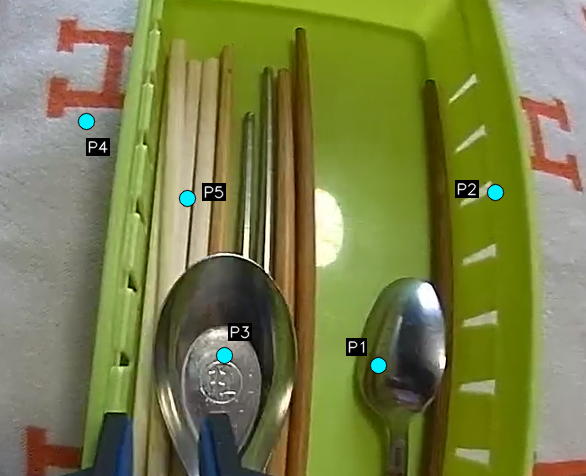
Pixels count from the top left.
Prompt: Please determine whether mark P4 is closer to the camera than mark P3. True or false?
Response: False.

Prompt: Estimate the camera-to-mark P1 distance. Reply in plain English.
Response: Its depth is about 6.4 inches.

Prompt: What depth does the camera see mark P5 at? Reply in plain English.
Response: It's about 6.6 inches away.

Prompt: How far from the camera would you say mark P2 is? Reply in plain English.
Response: It's roughly 6.5 inches from the lens.

